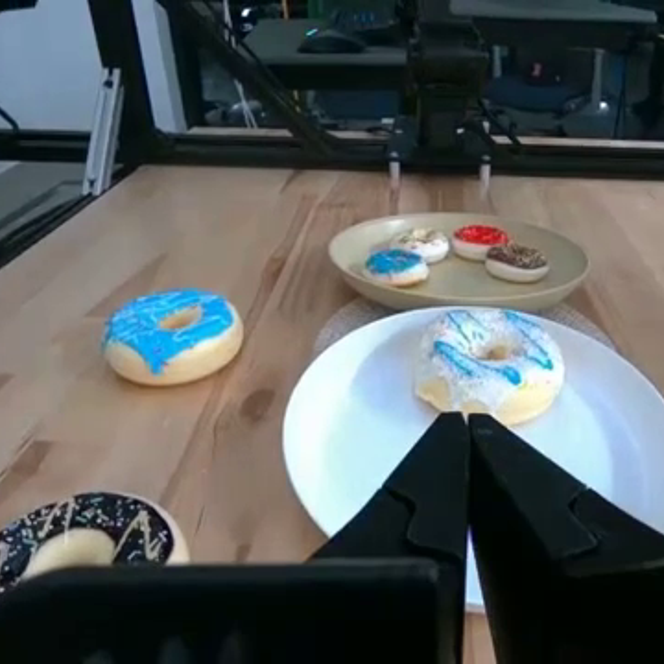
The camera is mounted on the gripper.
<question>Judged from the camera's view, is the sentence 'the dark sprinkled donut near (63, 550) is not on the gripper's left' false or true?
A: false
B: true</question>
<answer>A</answer>
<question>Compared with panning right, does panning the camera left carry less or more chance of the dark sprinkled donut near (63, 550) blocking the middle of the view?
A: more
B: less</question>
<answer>A</answer>
